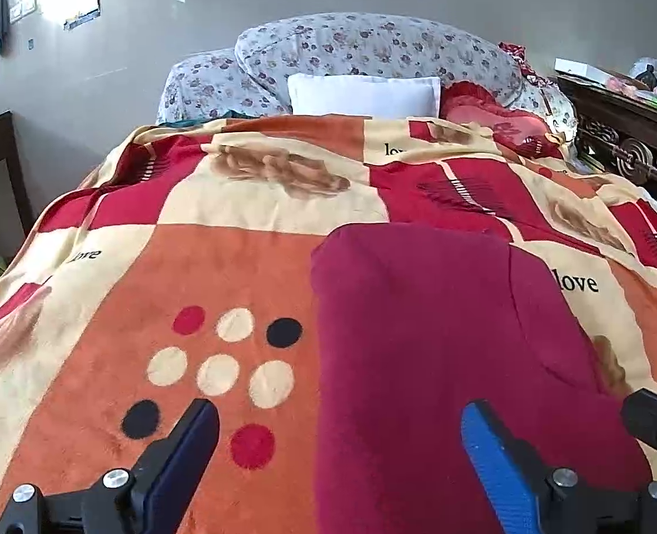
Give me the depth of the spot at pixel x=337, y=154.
58.2 centimeters.
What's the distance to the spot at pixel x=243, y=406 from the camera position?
22.5 centimeters.
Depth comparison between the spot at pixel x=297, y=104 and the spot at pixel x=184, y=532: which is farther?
The spot at pixel x=297, y=104.
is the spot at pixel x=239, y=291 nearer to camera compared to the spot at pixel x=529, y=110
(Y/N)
Y.
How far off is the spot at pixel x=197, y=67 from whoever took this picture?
91.1 centimeters.
